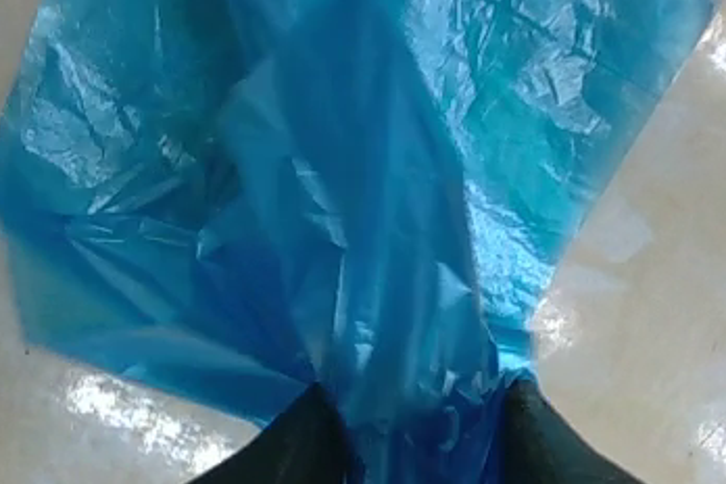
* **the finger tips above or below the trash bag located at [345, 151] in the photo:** below
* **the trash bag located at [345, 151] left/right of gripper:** left
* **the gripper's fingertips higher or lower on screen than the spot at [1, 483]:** higher
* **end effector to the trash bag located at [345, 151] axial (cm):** 1.7
